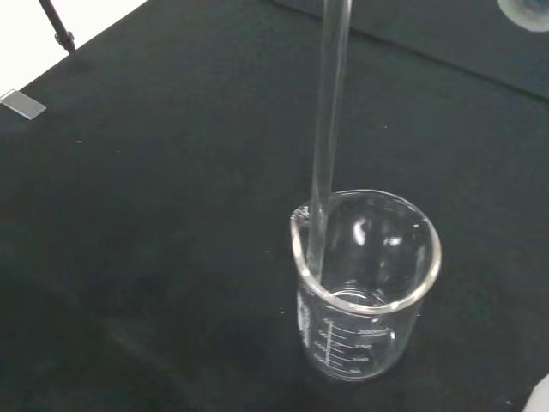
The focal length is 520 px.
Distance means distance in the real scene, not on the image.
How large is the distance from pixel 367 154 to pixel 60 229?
0.24m

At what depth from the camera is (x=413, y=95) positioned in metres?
0.46

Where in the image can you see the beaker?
(366, 283)

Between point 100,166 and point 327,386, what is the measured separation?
0.804 feet

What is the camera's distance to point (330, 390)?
0.30 m

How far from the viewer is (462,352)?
0.31 meters

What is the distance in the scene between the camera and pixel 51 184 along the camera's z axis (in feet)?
1.33

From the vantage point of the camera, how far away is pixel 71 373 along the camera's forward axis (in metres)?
0.31

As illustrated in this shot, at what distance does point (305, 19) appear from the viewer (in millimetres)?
540

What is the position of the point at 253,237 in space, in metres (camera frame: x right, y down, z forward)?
(-0.016, 0.022, 0.370)

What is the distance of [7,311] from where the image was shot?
0.34 meters

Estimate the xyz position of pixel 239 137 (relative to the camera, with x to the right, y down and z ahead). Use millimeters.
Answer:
(-31, -57, 434)

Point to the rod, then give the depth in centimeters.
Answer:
(330, 112), 45.0 centimeters

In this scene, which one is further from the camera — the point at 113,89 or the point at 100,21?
the point at 100,21

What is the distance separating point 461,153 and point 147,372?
0.28 m

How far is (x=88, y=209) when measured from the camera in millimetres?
390

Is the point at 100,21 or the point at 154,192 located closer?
the point at 154,192

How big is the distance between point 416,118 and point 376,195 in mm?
200

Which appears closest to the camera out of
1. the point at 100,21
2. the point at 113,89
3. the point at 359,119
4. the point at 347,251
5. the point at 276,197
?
the point at 347,251
